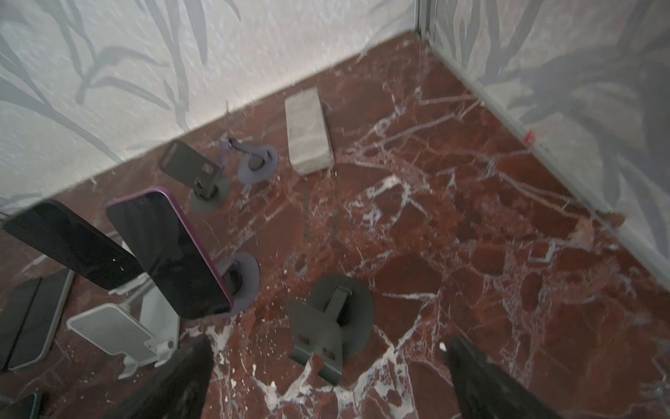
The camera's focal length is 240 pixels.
With respect to the black phone at (69,247), the purple-cased phone at (170,250) is positioned to the right in the frame.
From the camera's view, the hand is located, with respect to the purple phone stand at (244,279), on the right.
